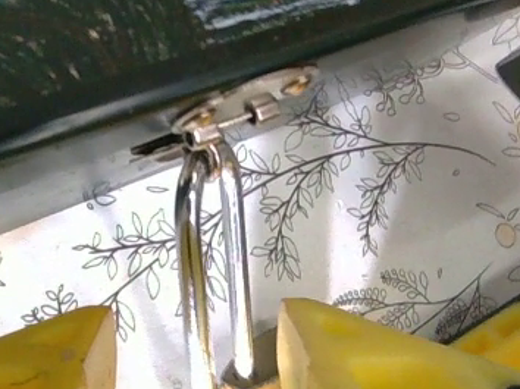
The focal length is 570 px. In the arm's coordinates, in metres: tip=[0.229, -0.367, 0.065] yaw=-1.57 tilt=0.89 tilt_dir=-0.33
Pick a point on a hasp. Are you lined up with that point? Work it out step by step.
Hasp: at (248, 99)
Spot straight below the gripper: (122, 334)
Error right in the image ≈ -0.004 m
Error up in the image ≈ 0.028 m
Image right, in the arm's axes = (cos(yaw), sin(yaw)) = (cos(-1.57), sin(-1.57)) = (0.001, -1.000)
Image up, in the arm's axes = (-sin(yaw), cos(yaw)) = (1.000, 0.001)
Move = error right × image right + error up × image up = -0.004 × (0.001, -1.000) + 0.028 × (1.000, 0.001) = (0.028, 0.004) m
New position = tip + move = (0.229, -0.367) + (0.028, 0.004) = (0.257, -0.363) m
Distance to move = √(0.028² + 0.004²) = 0.028 m
Lined up (within 0.02 m)? 0.028 ≥ 0.02, so no
